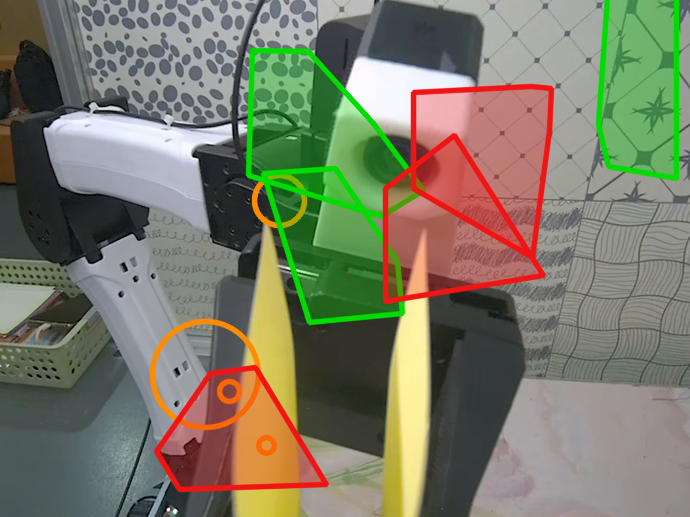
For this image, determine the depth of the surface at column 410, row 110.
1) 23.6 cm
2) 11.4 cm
2)
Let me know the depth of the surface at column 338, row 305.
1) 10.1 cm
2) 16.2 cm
2)
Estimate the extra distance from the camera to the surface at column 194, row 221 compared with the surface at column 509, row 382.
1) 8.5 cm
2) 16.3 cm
2)
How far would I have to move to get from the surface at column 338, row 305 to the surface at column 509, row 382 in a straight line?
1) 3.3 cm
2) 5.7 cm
2)
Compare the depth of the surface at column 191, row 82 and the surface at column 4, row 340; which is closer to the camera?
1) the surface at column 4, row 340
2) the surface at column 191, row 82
2)
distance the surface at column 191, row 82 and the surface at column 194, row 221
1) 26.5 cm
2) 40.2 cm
2)
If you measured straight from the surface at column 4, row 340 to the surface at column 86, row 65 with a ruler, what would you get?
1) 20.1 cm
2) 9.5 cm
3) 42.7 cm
3)
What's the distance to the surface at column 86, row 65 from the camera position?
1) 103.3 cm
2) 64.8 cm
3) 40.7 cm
2)
